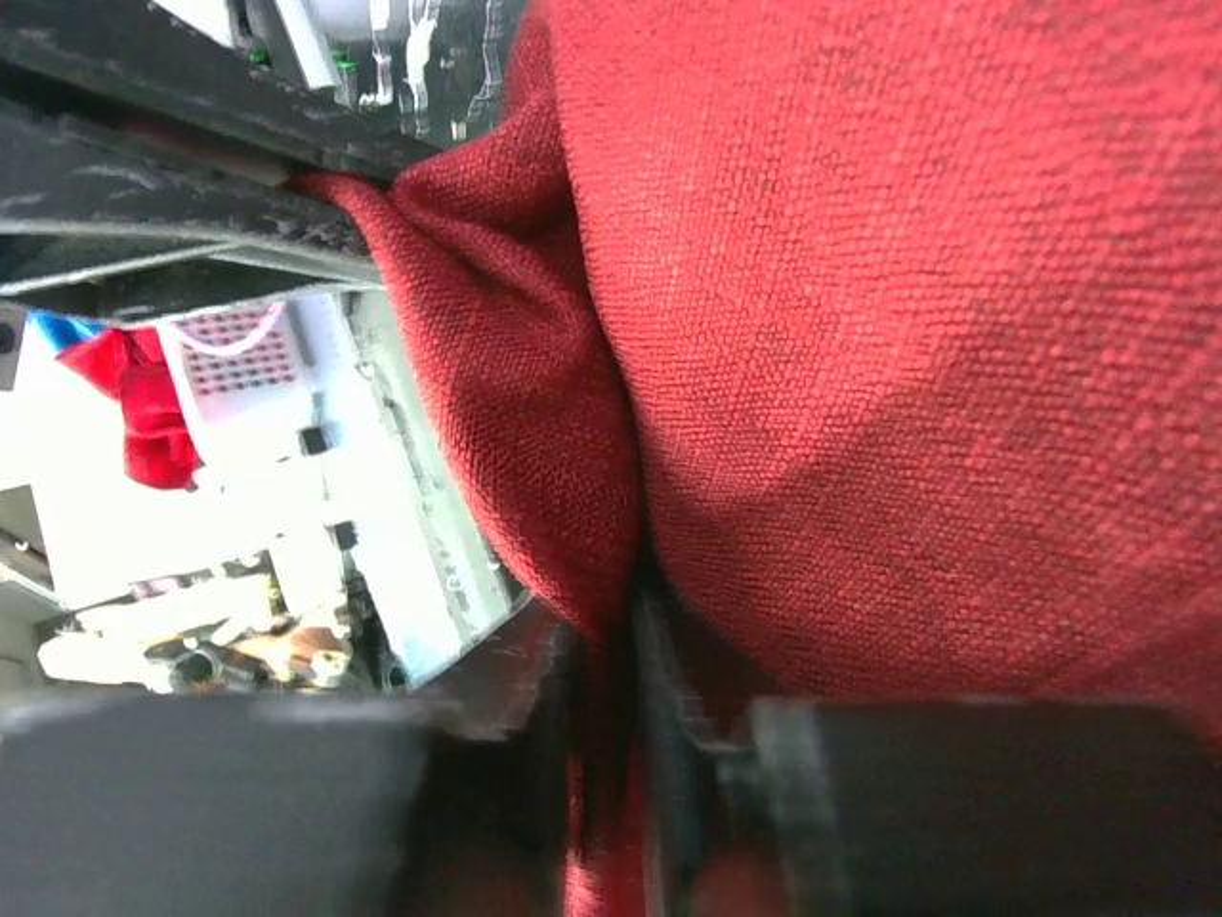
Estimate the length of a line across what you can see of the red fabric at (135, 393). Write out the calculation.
Real size ≈ 14.7 cm
Opposite edges: (101, 335), (188, 483)
Size in the image = √((188 - 101)² + (483 - 335)²) = 172 px
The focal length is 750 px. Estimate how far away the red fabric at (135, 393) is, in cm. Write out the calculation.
Distance from the camera = focal length × real size / size in the image = 750 × 14.7 / 172 = 64.1 cm
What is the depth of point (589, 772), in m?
0.114
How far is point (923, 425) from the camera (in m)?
0.078
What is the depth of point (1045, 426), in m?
0.068
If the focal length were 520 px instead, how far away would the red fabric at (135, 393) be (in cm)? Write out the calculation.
Distance from the camera = focal length × real size / size in the image = 520 × 14.7 / 172 = 44.4 cm
